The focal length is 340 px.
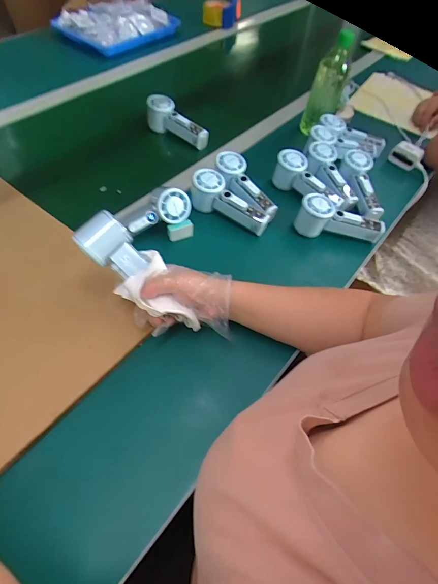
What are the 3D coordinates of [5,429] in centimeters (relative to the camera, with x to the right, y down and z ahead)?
(-31.2, 20.1, 49.3)

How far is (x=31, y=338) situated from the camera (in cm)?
50.5

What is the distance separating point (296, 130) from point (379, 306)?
0.563 metres

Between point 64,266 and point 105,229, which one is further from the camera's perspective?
point 64,266

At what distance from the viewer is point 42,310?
19.64 inches

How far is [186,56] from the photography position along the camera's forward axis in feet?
3.504

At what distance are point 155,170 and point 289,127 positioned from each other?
1.139ft

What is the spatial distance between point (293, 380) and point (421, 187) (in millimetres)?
639

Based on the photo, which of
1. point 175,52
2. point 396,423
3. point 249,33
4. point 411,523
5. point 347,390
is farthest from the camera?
point 249,33

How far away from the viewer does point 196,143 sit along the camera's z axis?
0.730 meters

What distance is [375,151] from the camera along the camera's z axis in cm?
75.1

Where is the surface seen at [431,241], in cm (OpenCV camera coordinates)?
(54.7, -13.0, 86.7)

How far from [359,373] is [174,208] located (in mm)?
384

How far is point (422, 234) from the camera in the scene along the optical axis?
872 mm

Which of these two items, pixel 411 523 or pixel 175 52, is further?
pixel 175 52

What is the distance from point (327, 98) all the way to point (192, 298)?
600 millimetres

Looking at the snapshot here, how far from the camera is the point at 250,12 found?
1.234 m

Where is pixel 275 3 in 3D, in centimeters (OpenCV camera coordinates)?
(24.9, -126.7, 148.0)

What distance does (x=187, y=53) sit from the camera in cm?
105.2

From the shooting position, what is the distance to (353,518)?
0.164 m

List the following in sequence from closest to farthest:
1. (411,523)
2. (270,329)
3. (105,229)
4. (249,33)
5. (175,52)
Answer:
(411,523) < (105,229) < (270,329) < (175,52) < (249,33)

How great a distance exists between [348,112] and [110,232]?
2.430ft

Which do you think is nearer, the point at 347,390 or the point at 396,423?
the point at 396,423
